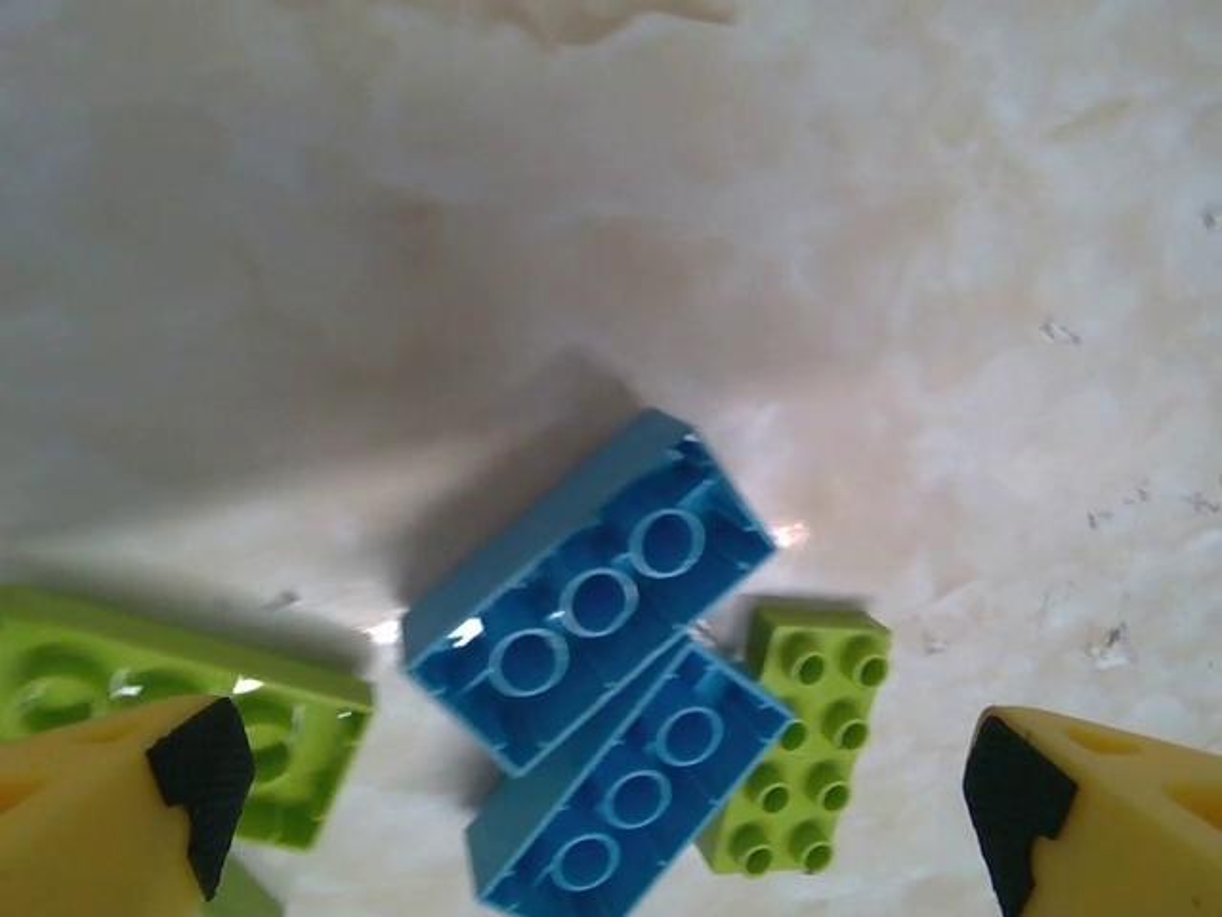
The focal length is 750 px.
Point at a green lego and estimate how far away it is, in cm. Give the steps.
Pixel: (806, 755)
Opposite edges: (765, 873), (828, 607)
Span in pixels = sqrt((828 - 765)^2 + (873 - 607)^2) = 273 px
Actual span ≈ 6.3 cm
Depth = focal length * actual span / span in pixels = 750 * 6.3 / 273 = 17.3 cm
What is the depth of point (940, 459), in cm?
17.5
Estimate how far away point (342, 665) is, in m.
0.145
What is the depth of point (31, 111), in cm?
11.0
